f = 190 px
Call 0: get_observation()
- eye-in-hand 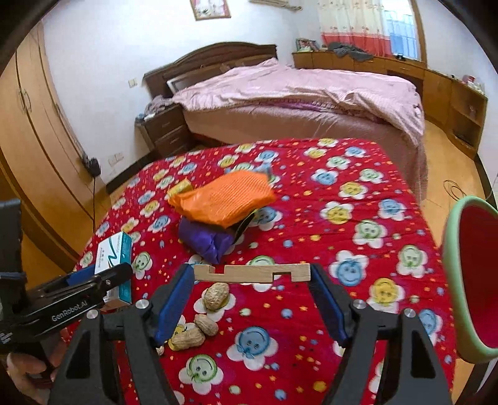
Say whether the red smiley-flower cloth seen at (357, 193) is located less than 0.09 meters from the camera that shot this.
nope
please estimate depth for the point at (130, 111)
about 1.480 meters
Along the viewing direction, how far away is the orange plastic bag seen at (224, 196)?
about 0.203 meters
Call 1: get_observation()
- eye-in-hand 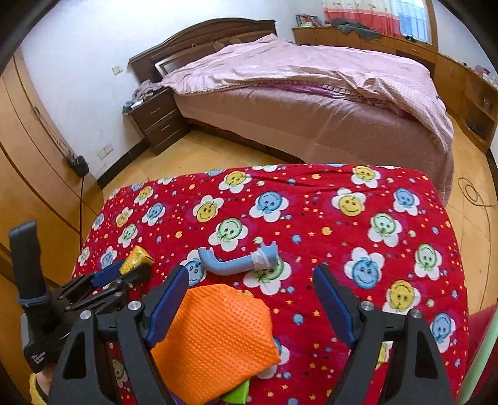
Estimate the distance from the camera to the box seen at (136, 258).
about 0.183 meters
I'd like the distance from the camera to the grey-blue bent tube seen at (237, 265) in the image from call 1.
about 0.156 meters
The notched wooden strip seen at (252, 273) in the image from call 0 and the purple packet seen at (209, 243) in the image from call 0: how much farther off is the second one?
about 0.074 meters
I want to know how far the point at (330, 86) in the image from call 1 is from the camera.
about 0.568 meters
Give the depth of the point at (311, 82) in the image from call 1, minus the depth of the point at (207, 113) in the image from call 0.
-0.715 meters
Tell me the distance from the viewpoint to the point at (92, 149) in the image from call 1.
about 1.287 meters
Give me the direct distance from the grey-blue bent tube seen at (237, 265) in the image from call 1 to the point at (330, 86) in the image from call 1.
about 0.754 meters
